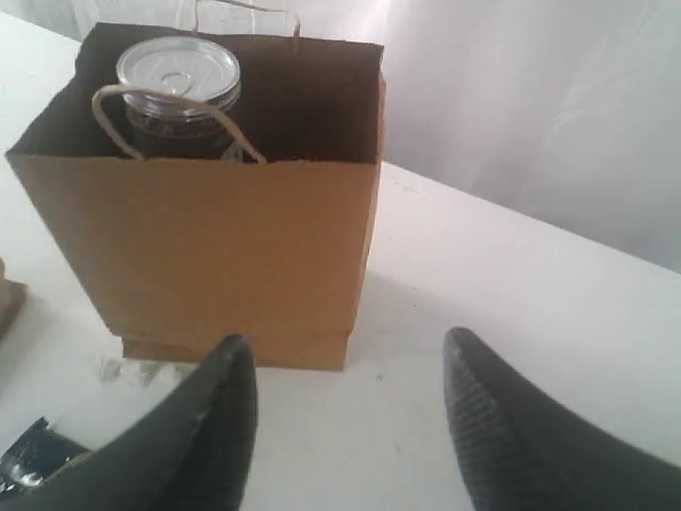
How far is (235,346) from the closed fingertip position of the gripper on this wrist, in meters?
0.027

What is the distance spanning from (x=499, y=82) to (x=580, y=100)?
0.097 meters

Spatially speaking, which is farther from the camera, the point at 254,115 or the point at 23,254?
the point at 23,254

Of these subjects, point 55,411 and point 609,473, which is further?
point 55,411

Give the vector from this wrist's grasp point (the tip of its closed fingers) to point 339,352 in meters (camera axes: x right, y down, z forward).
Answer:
(-0.001, 0.076, 0.359)

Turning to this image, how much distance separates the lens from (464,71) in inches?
26.45

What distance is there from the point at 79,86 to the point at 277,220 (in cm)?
16.0

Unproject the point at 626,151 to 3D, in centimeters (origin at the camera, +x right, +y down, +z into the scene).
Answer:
(35.5, -10.1, 65.5)

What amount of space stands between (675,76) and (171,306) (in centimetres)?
57.1

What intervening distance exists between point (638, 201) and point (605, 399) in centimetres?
28.9

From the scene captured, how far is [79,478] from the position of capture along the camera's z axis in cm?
6.8

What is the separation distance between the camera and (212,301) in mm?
407

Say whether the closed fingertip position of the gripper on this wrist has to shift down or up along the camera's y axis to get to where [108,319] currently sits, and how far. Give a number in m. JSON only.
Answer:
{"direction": "down", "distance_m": 0.039}

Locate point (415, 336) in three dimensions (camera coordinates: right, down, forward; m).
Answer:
(0.081, 0.110, 0.553)

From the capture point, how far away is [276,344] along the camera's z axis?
0.464 m

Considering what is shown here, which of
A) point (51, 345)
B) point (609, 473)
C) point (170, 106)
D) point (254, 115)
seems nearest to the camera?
point (609, 473)

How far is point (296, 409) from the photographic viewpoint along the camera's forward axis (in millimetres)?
484

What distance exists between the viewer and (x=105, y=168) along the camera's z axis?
303mm

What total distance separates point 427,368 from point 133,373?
0.921 feet

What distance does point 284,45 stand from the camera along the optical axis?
393 millimetres

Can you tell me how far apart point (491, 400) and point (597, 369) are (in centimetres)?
54.2

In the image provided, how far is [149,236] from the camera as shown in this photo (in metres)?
0.350

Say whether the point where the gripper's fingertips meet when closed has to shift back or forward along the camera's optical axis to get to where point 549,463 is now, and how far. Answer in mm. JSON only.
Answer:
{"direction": "back", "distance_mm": 54}

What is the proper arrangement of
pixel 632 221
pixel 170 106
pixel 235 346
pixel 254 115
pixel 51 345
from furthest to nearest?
1. pixel 632 221
2. pixel 51 345
3. pixel 254 115
4. pixel 170 106
5. pixel 235 346

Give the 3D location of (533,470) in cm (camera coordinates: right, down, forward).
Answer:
(2.5, 3.1, 6.9)

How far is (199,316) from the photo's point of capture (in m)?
0.427

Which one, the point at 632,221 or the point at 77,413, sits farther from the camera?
the point at 632,221
